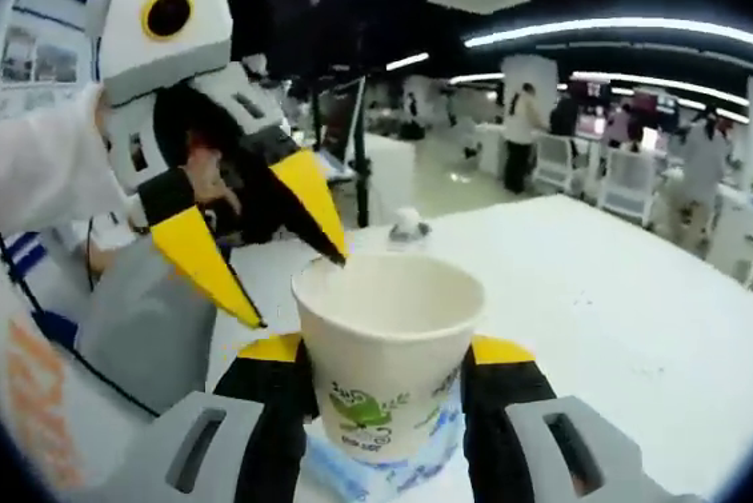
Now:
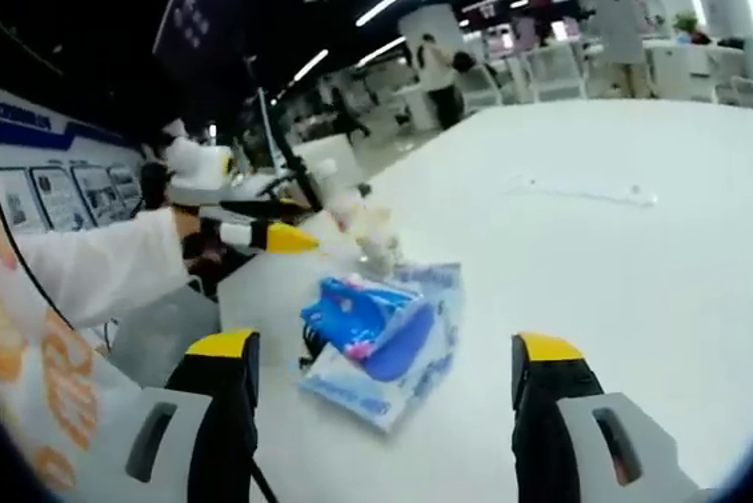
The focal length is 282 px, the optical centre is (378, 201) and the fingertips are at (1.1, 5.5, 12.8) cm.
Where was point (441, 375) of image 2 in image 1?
[426, 480]
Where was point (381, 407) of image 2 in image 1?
[361, 493]
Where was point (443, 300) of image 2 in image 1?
[458, 412]
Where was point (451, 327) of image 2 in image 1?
[453, 443]
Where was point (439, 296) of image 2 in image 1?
[456, 406]
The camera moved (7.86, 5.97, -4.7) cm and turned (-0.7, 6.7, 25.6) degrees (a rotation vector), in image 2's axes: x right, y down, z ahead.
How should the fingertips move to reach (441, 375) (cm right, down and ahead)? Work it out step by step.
Same point in image 1: (426, 480)
Lens distortion: too large to triangulate
Estimated depth ≈ 23.3 cm
Right of the camera ≈ 6.1 cm
Down from the camera ≈ 17.1 cm
From the fingertips = (right, down, depth) − fingertips = (6.1, 17.1, 23.3) − (1.1, 5.5, 12.8) = (5.0, 11.6, 10.5) cm
If I closed now, would that point be between the fingertips? no
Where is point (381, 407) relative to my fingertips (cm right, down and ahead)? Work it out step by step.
Same point in image 1: (361, 493)
Lens distortion: too large to triangulate
Estimated depth ≈ 19.7 cm
Right of the camera ≈ 0.2 cm
Down from the camera ≈ 17.9 cm
From the fingertips = (right, down, depth) − fingertips = (0.2, 17.9, 19.7) − (1.1, 5.5, 12.8) = (-0.9, 12.4, 6.9) cm
If I closed now, would that point be between the fingertips? no
